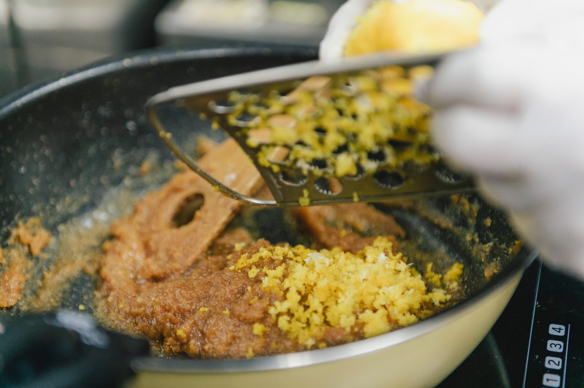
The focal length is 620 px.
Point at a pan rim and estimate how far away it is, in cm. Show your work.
Pixel: (343, 348)
Edge pixels: (133, 369), (533, 261)
Apparent size = sqrt((533 - 133)^2 + (369 - 261)^2) = 414 px
Actual size ≈ 16.7 cm
Depth = focal length * actual size / apparent size = 620 * 16.7 / 414 = 25.0 cm
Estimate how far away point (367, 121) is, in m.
0.294
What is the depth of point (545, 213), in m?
0.264
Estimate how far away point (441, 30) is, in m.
0.288
